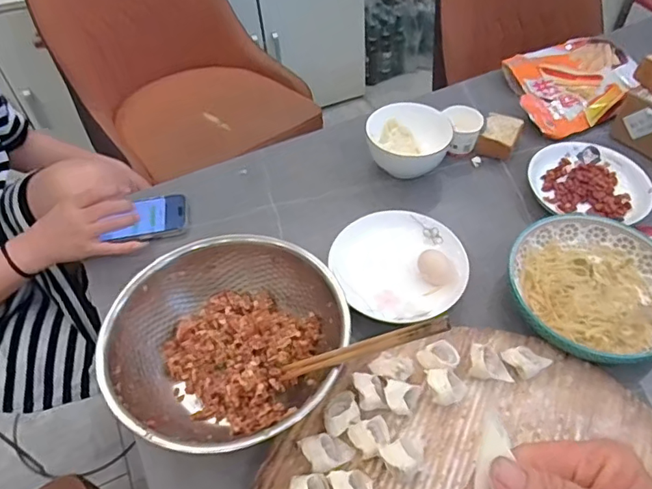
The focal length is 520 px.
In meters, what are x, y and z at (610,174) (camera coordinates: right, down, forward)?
(0.438, -0.108, 0.772)

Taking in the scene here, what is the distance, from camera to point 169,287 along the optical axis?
0.616 metres

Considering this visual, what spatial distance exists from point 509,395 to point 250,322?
0.301 metres

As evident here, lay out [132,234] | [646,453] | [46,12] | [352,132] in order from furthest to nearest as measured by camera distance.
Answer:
[46,12]
[352,132]
[132,234]
[646,453]

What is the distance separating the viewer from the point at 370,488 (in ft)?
1.636

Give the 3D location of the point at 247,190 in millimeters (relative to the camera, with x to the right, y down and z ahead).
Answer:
(-117, -82, 797)

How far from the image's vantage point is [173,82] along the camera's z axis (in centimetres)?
127.0

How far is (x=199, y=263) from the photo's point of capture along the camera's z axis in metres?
0.631

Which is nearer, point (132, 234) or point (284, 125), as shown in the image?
point (132, 234)

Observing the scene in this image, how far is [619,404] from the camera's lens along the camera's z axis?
538mm

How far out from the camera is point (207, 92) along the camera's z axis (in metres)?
1.291

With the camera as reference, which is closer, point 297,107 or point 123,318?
point 123,318

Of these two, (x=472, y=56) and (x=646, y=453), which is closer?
(x=646, y=453)

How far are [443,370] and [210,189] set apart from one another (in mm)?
443

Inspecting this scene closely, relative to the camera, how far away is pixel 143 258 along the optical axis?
28.60 inches

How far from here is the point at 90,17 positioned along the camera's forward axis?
1.261 metres

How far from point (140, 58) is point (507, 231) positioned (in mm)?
1038

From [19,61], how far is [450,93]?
1322mm

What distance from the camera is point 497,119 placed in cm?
82.0

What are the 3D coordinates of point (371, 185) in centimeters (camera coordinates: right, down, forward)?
(6.9, -8.9, 77.8)

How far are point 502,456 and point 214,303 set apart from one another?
46.4 centimetres

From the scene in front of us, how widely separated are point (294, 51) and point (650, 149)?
1394 mm

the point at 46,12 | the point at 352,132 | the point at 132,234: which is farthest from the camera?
the point at 46,12
